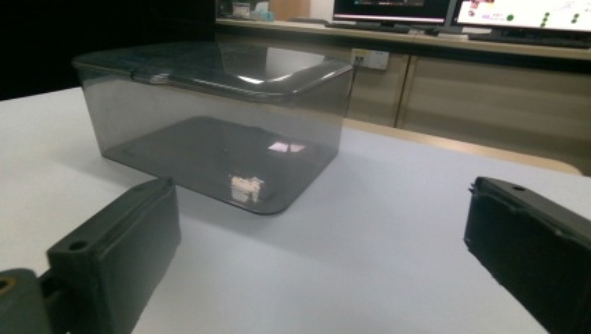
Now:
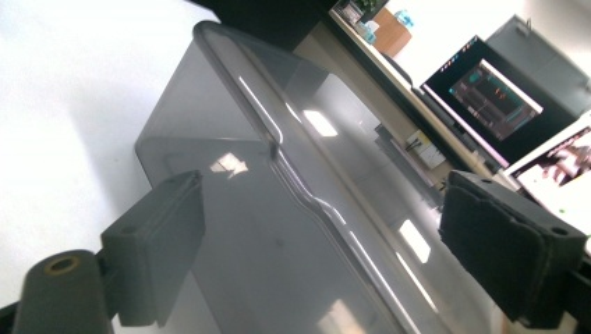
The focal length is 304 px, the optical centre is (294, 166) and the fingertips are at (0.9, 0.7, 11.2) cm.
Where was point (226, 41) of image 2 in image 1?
[95, 55]
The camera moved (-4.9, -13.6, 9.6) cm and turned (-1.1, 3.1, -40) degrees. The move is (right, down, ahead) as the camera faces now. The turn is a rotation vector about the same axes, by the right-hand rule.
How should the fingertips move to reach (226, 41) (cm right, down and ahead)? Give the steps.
Match in image 1: (95, 55)
Lens distortion: small
Without the rotation = (95, 55) rotated by (1.1, -3.1, 40) degrees = (196, -67)
Shift in y = -67 − 41 = -108 px
Pixels from centre = -67 − 166 = -233 px
Depth = (focal length × move down − pixels from centre × move ahead) ÷ shift = (304 × (-13.6) − (-233) × 9.6) ÷ (-108) = (-4134.4 − (-2236.8)) ÷ (-108) = -1897.6 ÷ (-108) = 17.6 cm
Right of the camera = (x − centre x) × depth ÷ focal length = (226 − 294) × 17.6 ÷ 304 = -3.9 cm
Down from the camera = (y − centre y) × depth ÷ focal length = (41 − 166) × 17.6 ÷ 304 = -7.2 cm
Offset = (right, down, depth) − fingertips = (-3.9, -7.2, 17.6) − (0.9, 0.7, 11.2) = (-4.8, -7.9, 6.4) cm
Would closing now pinch that exact spot? no
